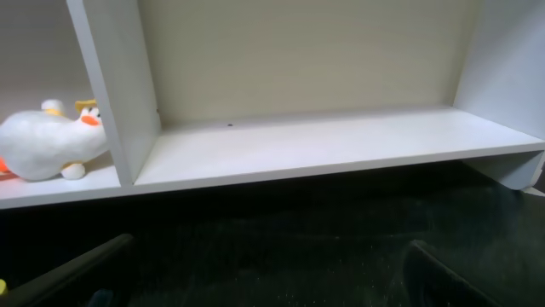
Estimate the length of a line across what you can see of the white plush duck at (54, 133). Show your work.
Real span ≈ 8.6 cm
Opposite edges: (54, 100), (54, 176)
Span in the image = 176 − 100 = 76 px
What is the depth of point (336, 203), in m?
0.41
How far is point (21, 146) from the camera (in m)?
0.28
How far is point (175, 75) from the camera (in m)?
0.43
